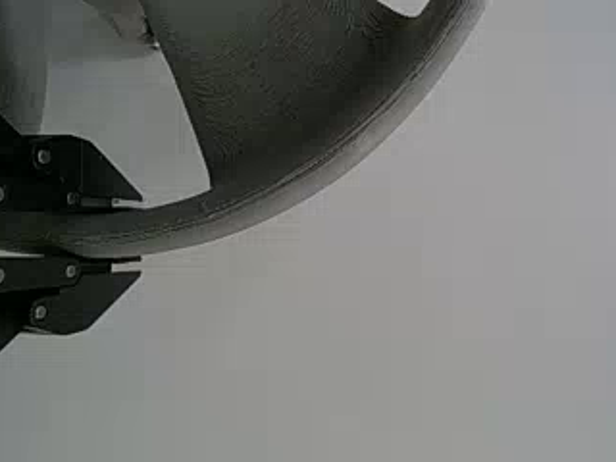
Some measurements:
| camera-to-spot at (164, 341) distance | 229 mm |
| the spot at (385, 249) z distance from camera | 247 mm |
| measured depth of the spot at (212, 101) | 138 mm |
